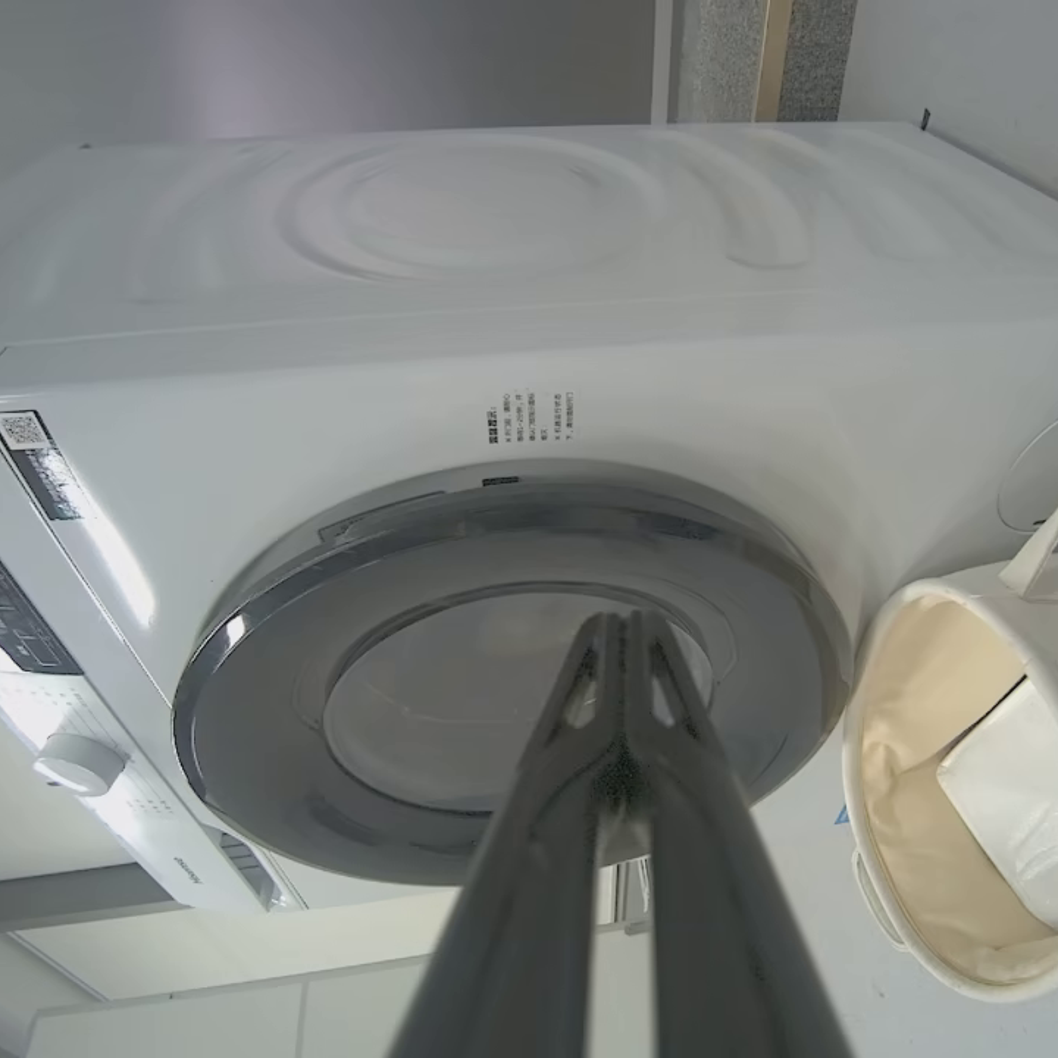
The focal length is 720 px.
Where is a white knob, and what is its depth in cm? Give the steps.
Position in the image: (78, 761)
Edge pixels: (43, 748), (114, 779)
Size in the image = sqrt((114 - 43)**2 + (779 - 748)**2) = 77 px
Actual size ~ 4.8 cm
Distance = focal length * actual size / size in the image = 720 * 4.8 / 77 = 44.9 cm
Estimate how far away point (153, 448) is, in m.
0.362
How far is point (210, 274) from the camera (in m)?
0.418
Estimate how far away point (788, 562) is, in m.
0.425
